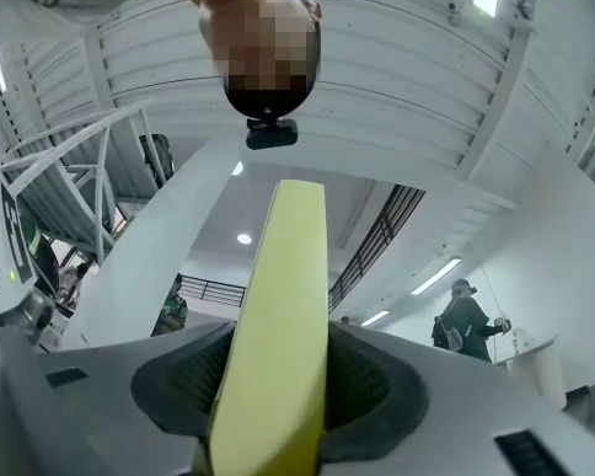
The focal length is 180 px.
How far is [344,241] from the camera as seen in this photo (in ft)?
25.616

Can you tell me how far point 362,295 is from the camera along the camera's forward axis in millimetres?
3870

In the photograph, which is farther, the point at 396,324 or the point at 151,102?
the point at 396,324

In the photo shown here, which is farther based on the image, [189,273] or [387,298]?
[189,273]

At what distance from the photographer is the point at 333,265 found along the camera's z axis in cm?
752.2

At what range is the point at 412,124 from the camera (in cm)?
143.5

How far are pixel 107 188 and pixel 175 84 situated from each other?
4.401 feet

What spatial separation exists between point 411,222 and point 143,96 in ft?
11.993

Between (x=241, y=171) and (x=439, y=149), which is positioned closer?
(x=439, y=149)

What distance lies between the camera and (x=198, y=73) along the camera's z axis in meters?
1.156

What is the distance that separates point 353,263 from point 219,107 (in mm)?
4462

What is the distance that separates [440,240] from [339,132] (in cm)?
223.4

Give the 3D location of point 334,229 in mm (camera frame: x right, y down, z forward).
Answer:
(1470, -334, 7247)

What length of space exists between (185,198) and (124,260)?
41.9cm

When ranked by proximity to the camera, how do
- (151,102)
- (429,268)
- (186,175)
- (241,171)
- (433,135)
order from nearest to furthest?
1. (151,102)
2. (186,175)
3. (433,135)
4. (429,268)
5. (241,171)

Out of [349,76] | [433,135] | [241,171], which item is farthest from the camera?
[241,171]

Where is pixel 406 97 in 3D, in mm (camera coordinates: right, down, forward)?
(963, -1186, 1263)

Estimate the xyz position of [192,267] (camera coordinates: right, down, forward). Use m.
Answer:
(-4.284, 1.241, 6.883)

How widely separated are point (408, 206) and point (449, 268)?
1143 millimetres

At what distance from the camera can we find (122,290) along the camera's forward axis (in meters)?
0.489

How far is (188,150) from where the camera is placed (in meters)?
1.508

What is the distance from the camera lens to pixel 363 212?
645.6 cm

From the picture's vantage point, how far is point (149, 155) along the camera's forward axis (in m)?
0.781
